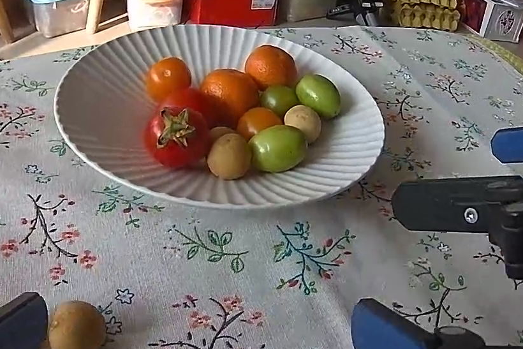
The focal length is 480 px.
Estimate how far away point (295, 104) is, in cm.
30.5
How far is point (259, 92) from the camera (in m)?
0.319
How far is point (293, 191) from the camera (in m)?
0.241
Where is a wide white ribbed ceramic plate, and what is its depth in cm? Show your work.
Position in the image: (348, 150)
Edge pixels: (54, 101), (384, 134)
Apparent size = √((384 − 54)² + (134 − 101)²) = 332 px
Real size ≈ 20.1 cm
Distance = focal length × real size / apparent size = 480 × 20.1 / 332 = 29.1 cm
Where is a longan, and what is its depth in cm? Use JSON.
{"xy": [77, 330], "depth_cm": 19.2}
